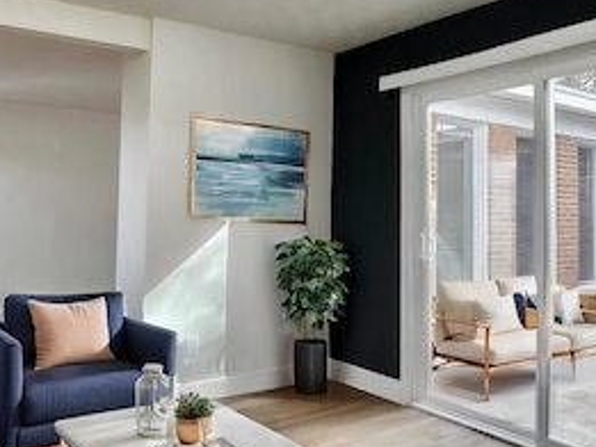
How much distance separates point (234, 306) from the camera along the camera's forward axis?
4.78m

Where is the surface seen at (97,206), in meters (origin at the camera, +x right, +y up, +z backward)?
(-2.61, 0.25, -8.29)

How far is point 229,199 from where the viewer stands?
15.5 ft

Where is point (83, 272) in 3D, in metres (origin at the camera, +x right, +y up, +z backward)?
(-2.75, -0.60, -8.24)

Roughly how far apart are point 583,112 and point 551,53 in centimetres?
39

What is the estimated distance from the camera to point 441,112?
448 cm

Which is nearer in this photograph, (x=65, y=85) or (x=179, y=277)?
(x=179, y=277)

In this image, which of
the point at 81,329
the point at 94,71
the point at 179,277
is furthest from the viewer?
the point at 94,71

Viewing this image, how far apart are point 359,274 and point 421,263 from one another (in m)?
0.62

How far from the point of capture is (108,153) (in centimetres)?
835

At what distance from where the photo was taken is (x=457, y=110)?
4.39 metres

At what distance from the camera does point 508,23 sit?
3798 mm

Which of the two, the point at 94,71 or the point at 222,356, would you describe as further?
the point at 94,71

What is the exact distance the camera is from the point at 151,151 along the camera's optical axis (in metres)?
4.41

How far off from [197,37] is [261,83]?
0.60m

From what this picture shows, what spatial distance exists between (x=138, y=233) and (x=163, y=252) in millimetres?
258

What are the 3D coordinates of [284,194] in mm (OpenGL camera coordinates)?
(-105, 243, -5006)

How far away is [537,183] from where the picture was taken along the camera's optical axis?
3649 millimetres

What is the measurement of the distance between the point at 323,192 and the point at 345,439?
2.09m

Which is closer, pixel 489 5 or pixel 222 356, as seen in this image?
pixel 489 5

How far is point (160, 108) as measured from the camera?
444 cm

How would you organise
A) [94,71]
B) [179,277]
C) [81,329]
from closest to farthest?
[81,329], [179,277], [94,71]

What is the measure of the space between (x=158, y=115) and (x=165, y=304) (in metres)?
1.33
